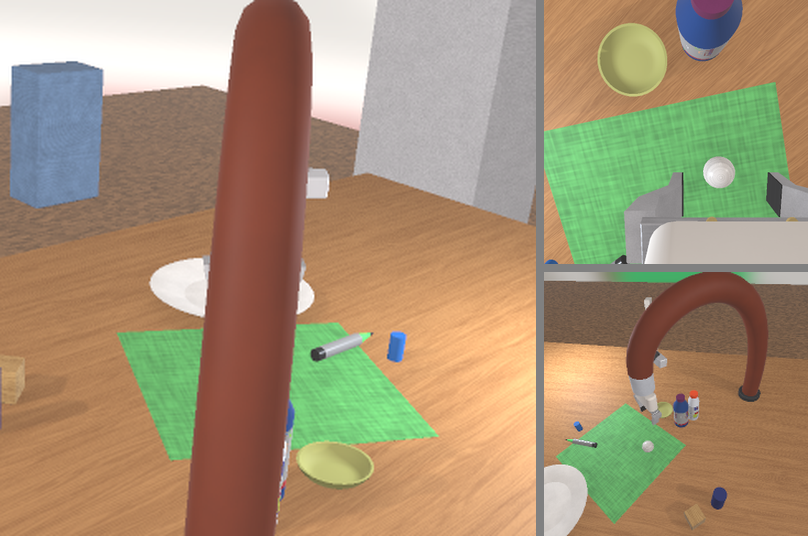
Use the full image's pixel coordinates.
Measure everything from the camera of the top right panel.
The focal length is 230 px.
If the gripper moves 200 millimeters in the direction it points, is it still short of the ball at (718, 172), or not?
Nope.
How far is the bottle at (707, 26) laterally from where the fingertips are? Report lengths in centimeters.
1 centimeter left.
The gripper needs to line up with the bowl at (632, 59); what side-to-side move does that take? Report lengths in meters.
0.09 meters left.
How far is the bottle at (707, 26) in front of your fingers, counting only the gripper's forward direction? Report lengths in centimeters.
3 centimeters.
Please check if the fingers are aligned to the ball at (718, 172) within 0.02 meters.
Nope.
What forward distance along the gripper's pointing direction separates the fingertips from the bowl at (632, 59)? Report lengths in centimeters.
15 centimeters.
